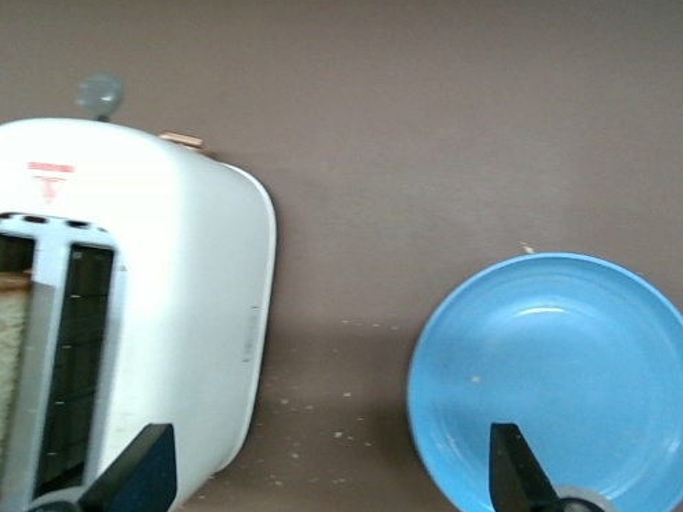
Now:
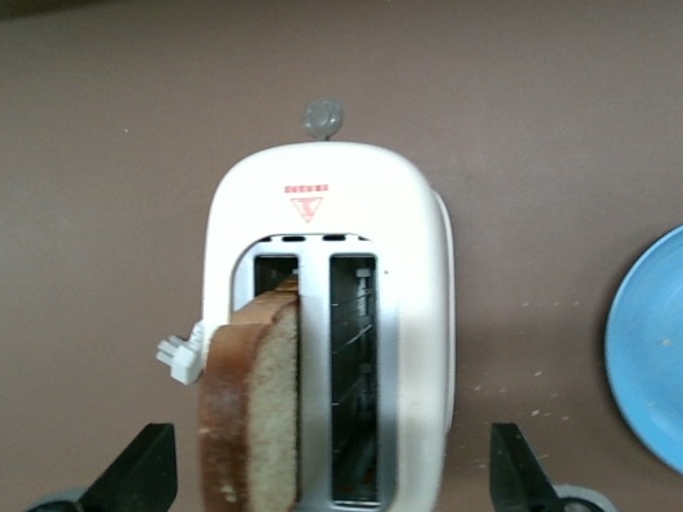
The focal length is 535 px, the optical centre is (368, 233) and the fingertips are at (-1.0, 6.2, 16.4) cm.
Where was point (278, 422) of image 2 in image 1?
out of view
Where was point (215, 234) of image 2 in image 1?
out of view
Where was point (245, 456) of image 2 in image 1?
out of view
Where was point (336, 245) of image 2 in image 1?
[77, 233]
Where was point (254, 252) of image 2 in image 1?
out of view
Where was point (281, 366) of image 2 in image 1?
out of view
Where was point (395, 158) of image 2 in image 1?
[162, 147]
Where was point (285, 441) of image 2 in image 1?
out of view
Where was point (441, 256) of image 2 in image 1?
[193, 260]
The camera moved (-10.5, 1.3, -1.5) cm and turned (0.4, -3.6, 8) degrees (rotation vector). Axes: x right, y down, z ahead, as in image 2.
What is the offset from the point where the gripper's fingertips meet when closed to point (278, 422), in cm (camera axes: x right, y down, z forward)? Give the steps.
In image 1: out of view, so can't triangulate
Depth ≈ 24.7 cm
Right of the camera = (x − centre x) × depth / focal length = (278 − 368) × 24.7 / 535 = -4.2 cm
Down from the camera = (y − centre y) × depth / focal length = (422 − 233) × 24.7 / 535 = 8.7 cm
Offset = (right, down, depth) − fingertips = (-4.2, 8.7, 24.7) − (-1.0, 6.2, 16.4) = (-3.2, 2.5, 8.3) cm
Is that point where the fingertips would close? no
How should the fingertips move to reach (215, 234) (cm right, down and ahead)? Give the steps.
In image 1: out of view, so can't triangulate
Depth ≈ 28.4 cm
Right of the camera = (x − centre x) × depth / focal length = (215 − 368) × 28.4 / 535 = -8.1 cm
Down from the camera = (y − centre y) × depth / focal length = (234 − 233) × 28.4 / 535 = 0.1 cm
Offset = (right, down, depth) − fingertips = (-8.1, 0.1, 28.4) − (-1.0, 6.2, 16.4) = (-7.1, -6.1, 12.0) cm
Is that point where the fingertips would close? no
